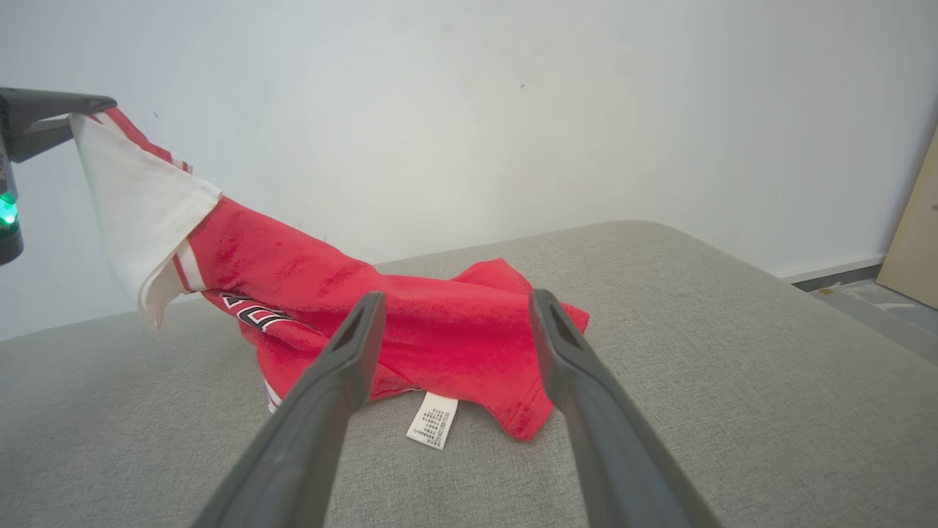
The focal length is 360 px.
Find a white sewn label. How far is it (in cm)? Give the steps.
Position in the image: (428, 431)
Edges: (424, 443), (441, 397)
Span in the image = sqrt((441 - 424)**2 + (443 - 397)**2) = 49 px
True span ~ 3.2 cm
Distance = focal length * true span / span in the image = 360 * 3.2 / 49 = 23.5 cm
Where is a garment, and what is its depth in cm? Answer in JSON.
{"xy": [281, 281], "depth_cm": 26.2}
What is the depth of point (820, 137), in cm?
67.0
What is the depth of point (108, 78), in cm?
48.4
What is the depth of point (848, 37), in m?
0.593
